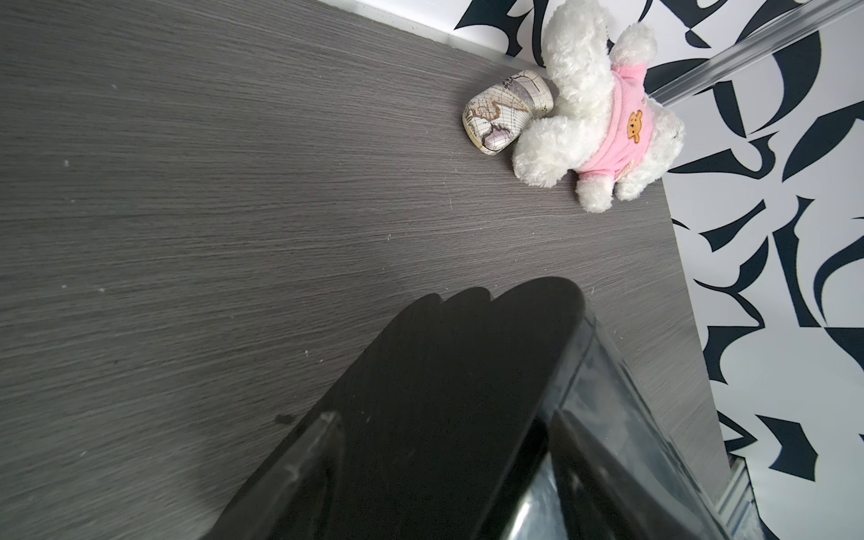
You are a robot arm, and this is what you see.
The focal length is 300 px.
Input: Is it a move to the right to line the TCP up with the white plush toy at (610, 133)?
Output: yes
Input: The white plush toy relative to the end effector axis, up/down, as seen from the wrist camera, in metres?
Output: 0.048 m up
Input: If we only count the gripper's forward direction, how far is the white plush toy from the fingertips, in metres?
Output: 0.352 m
